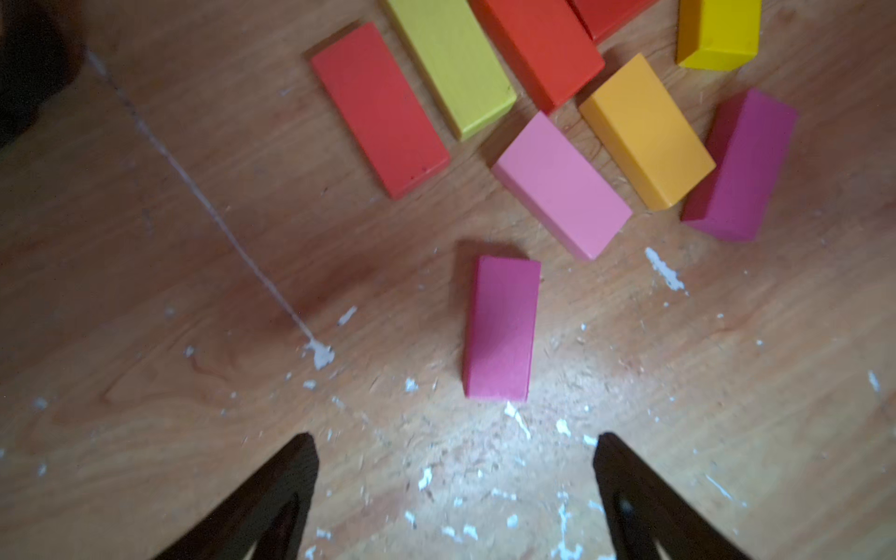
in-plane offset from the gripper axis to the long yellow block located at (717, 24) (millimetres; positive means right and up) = (115, 116)
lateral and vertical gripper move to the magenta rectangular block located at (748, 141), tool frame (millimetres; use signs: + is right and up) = (131, 73)
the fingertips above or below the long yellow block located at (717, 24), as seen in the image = below
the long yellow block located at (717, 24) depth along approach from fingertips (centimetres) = 10.4
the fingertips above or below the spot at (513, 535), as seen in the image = above
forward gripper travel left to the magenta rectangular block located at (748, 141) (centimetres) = 8.6
